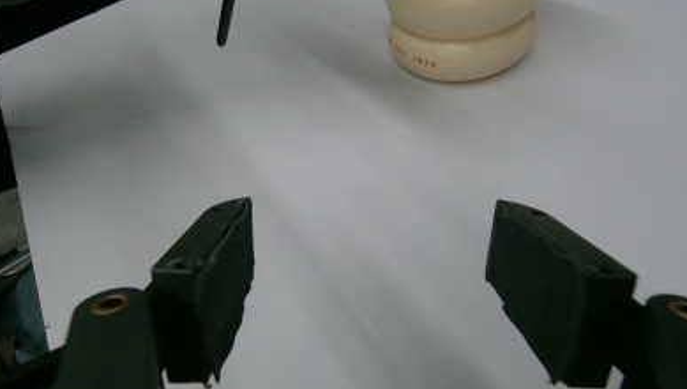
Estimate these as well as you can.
Q: how far away is pixel 251,333 from the camera in this shot
No need to be exact.
A: 19 cm
Q: What's the depth to pixel 117,356? No need to be exact.
A: 6 cm
Q: How much further from the lens than pixel 456,274 is pixel 320,62? No need to be exact.
A: 13 cm
Q: Check which of pixel 656,255 and pixel 317,207 is farther from the camera.
A: pixel 317,207
Q: From this vantage point, how far off is pixel 241,188? No need to be exact.
A: 25 cm
